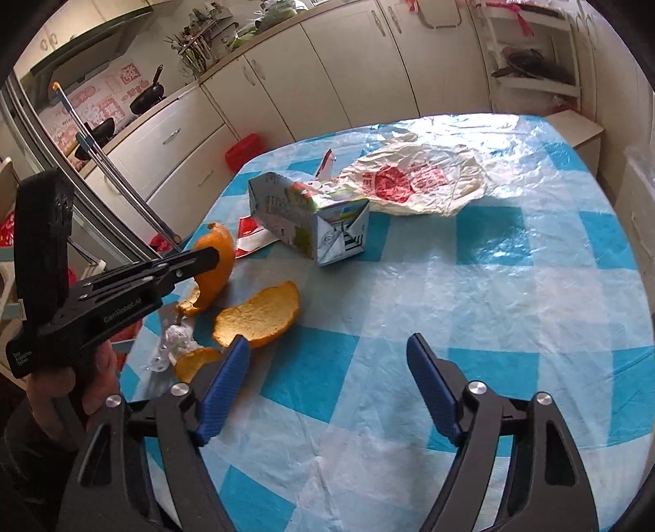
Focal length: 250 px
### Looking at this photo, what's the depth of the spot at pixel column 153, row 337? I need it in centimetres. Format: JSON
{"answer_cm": 24.0}

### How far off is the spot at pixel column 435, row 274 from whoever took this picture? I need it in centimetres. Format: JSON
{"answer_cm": 15.3}

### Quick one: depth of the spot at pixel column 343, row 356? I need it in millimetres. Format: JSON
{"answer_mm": 147}

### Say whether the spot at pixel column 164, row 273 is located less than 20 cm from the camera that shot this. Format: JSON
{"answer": true}

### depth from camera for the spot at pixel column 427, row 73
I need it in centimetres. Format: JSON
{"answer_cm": 77.9}

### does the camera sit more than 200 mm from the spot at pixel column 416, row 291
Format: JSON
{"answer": false}

